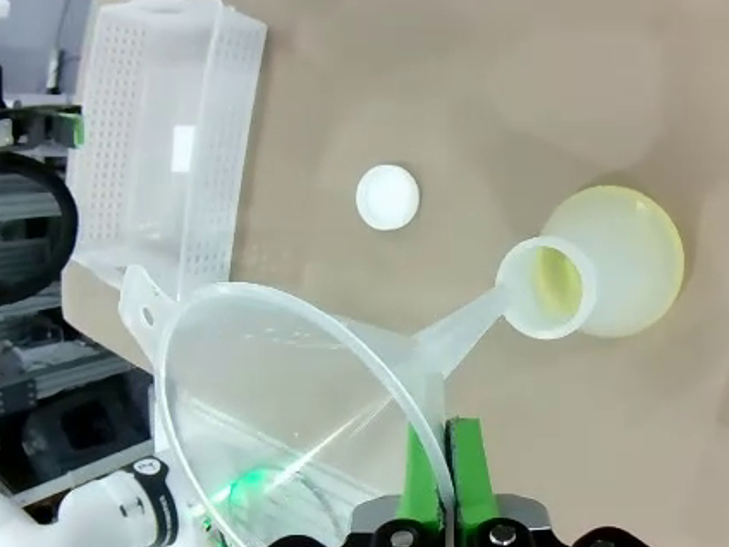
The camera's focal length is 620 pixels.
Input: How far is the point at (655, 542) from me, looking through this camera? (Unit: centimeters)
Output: 41 centimeters
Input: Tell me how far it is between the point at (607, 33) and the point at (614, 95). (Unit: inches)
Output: 2 inches
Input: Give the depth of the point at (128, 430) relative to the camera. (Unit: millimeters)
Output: 2233 millimeters
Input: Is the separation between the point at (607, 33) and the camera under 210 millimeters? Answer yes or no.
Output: no
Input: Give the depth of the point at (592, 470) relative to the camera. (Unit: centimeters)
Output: 44 centimeters
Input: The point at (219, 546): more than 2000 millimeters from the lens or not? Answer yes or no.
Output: no
